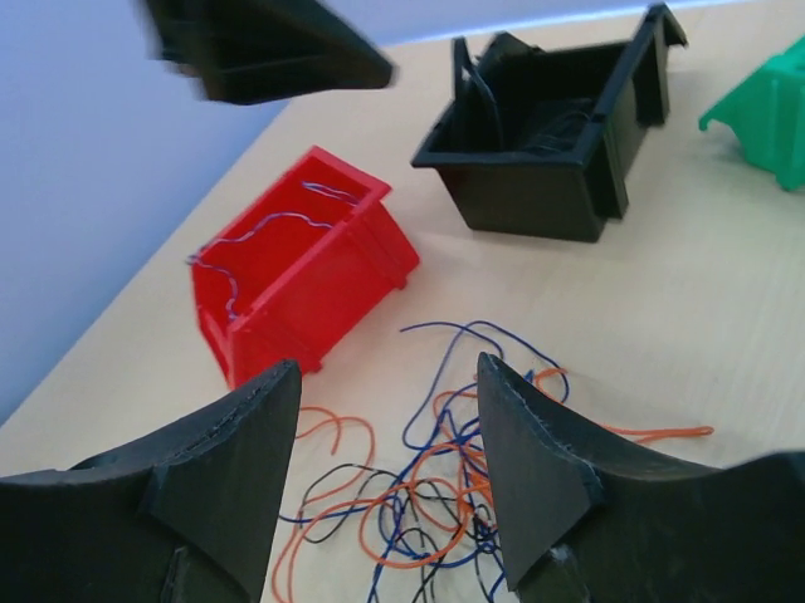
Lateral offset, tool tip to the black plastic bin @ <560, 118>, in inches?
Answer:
5.3 right
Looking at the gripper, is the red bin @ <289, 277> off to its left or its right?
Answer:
left
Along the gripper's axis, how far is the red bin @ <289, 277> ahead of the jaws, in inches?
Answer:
5.5
